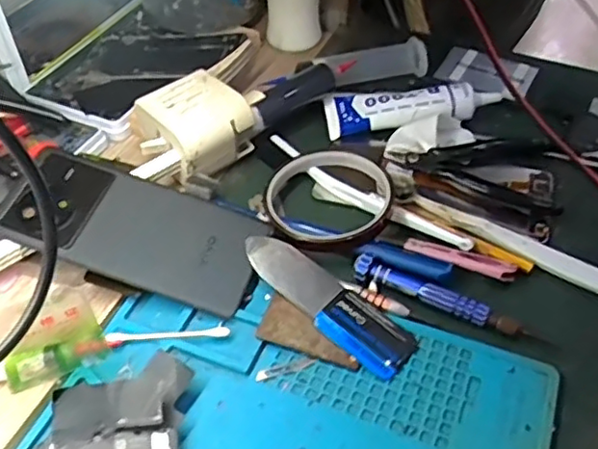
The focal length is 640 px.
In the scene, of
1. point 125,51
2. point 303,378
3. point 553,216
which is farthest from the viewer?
point 125,51

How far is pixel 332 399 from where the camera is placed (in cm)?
34.4

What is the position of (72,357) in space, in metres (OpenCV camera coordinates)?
(-0.123, 0.072, 0.345)

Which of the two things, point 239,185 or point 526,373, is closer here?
point 526,373

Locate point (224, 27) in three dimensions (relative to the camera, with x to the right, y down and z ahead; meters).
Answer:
(-0.067, -0.178, 0.577)

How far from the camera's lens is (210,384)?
0.351 meters

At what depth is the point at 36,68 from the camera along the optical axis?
563 mm

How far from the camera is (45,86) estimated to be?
544 millimetres

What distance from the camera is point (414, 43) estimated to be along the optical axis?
21.86 inches

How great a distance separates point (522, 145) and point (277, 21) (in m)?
0.243

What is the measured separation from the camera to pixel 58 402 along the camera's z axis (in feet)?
1.036

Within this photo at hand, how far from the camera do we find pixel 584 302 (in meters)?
0.387

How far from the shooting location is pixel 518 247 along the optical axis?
0.410 metres

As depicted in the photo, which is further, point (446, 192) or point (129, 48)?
point (129, 48)

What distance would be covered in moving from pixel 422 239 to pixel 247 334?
0.135 metres

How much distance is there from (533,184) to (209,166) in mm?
230

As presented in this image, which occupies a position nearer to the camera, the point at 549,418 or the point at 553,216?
the point at 549,418

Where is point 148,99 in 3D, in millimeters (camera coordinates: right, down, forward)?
(-106, -88, 449)

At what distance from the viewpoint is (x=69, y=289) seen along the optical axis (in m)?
0.402

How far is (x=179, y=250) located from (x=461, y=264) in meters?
0.175

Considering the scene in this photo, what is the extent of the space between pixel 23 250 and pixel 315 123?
0.792 feet

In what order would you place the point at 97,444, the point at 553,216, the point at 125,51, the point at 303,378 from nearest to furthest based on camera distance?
1. the point at 97,444
2. the point at 303,378
3. the point at 553,216
4. the point at 125,51

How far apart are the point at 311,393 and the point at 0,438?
165 mm
